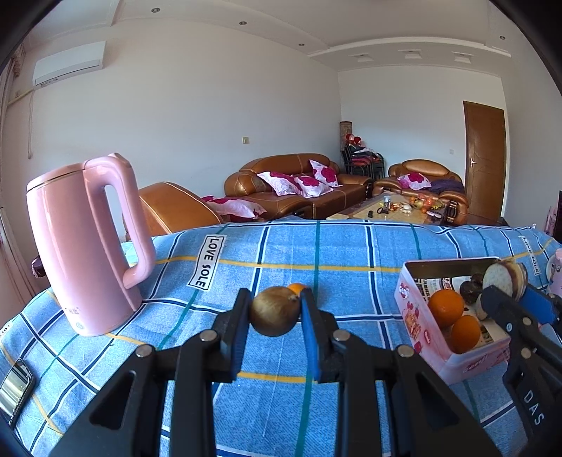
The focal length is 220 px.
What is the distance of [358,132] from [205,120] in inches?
122.68

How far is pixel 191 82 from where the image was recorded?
179.2cm

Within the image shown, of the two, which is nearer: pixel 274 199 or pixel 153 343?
pixel 153 343

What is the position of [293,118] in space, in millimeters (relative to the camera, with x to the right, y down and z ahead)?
(289, -1903, 2962)

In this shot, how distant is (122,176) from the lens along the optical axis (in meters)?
0.18

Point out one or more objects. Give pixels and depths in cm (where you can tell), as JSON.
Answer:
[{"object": "round brown fruit", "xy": [273, 311], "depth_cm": 10.2}, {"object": "phone", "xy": [15, 385]}, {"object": "orange", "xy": [297, 288]}, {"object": "tall pink kettle", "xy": [84, 242]}]

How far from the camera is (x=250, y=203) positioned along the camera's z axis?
4.966 ft

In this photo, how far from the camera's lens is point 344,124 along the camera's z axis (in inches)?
150.97

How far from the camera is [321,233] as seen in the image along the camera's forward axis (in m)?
0.32

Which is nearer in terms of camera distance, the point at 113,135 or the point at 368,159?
the point at 113,135

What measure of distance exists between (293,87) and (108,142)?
2.79m

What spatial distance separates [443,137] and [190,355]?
4.42 meters

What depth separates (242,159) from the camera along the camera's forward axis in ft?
8.36

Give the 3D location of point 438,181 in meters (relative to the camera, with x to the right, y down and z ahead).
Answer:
(2.561, -0.927, 2.554)

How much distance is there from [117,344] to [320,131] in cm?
403.0

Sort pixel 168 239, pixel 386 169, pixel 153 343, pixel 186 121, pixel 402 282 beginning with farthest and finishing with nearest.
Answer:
1. pixel 386 169
2. pixel 186 121
3. pixel 168 239
4. pixel 402 282
5. pixel 153 343

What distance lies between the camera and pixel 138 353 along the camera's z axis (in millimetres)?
60

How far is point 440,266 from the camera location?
0.23m
